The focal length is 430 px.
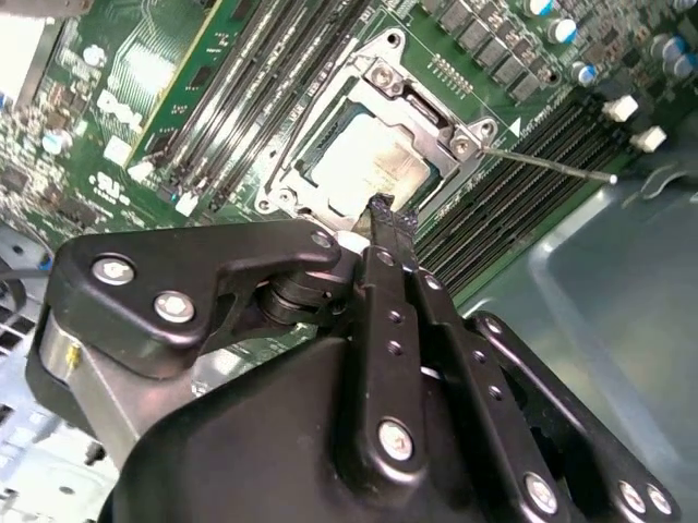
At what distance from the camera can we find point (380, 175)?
0.641 ft

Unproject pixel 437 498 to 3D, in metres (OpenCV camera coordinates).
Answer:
(0.014, 0.036, 0.065)

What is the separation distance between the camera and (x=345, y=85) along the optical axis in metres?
0.181

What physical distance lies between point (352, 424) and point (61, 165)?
0.681 feet

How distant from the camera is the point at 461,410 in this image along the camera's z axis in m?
0.082

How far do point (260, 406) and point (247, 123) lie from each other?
15.1 centimetres

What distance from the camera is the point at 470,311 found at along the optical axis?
234 millimetres

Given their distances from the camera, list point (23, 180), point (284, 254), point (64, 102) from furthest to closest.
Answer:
point (23, 180) > point (64, 102) > point (284, 254)

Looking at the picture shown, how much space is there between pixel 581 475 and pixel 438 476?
36 mm

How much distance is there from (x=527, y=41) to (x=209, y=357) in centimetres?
25.1

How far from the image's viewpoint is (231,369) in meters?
0.291

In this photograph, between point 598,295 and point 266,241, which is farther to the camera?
point 598,295

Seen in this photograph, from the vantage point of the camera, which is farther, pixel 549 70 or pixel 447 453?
pixel 549 70

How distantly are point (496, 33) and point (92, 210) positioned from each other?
20.4 cm

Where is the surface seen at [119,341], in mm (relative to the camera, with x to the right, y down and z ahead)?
(-35, 13, 67)

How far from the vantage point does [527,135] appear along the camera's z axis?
0.193 m

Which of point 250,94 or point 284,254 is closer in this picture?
point 284,254

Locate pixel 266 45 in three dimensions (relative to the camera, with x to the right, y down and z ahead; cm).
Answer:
(-3.2, -8.6, 17.3)

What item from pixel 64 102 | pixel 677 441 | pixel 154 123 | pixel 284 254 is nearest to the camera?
pixel 284 254

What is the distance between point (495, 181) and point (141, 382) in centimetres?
17.6

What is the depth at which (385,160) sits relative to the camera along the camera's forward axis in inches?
7.55

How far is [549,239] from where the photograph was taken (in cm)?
21.7

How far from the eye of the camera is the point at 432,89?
18.3 centimetres
